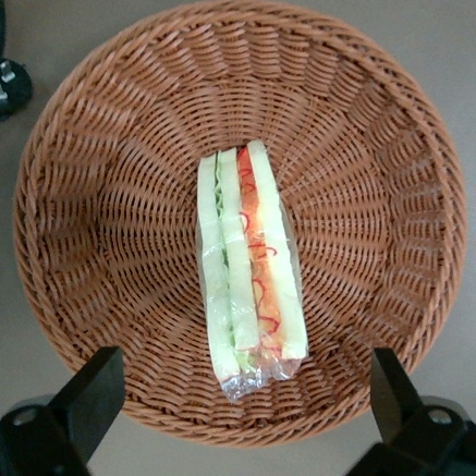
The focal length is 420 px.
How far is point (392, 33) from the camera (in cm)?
31.1
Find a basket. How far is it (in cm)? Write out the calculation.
Pixel: (94, 149)
Edge pixels: (66, 79), (416, 365)
Span in pixels = sqrt((416 - 66)^2 + (365 - 79)^2) = 452 px
True span ≈ 28.9 cm
Depth = focal length * true span / span in pixels = 420 * 28.9 / 452 = 26.9 cm
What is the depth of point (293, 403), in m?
0.300
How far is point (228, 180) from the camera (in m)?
0.269
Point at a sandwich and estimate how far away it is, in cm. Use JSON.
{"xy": [248, 269], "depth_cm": 23.2}
